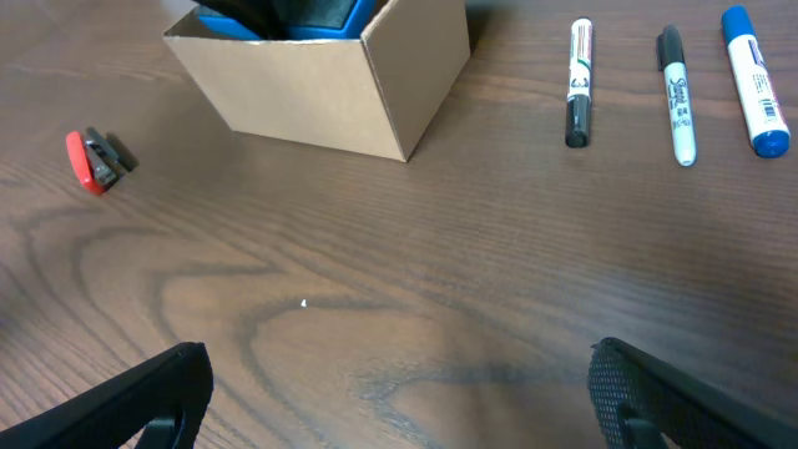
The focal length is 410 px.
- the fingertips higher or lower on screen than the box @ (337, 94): lower
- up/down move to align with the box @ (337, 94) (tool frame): 1.5 inches up
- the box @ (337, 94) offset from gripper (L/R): 1.5 inches left
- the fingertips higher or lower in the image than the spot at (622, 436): higher
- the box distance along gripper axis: 7.9 inches
